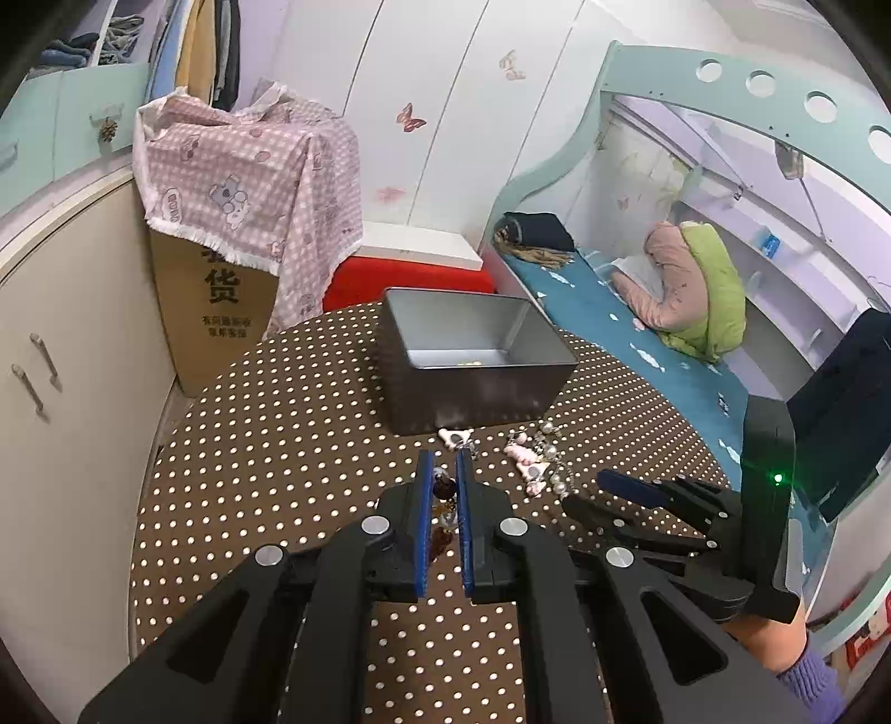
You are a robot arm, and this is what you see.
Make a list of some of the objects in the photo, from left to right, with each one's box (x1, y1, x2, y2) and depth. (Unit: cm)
1. pink checkered blanket: [133, 83, 362, 334], 56.5 cm
2. brown cardboard box: [150, 231, 278, 397], 77.7 cm
3. white box: [355, 221, 483, 271], 128.2 cm
4. dark gray metal box: [376, 288, 578, 434], 33.0 cm
5. black folded clothing: [496, 212, 575, 252], 141.1 cm

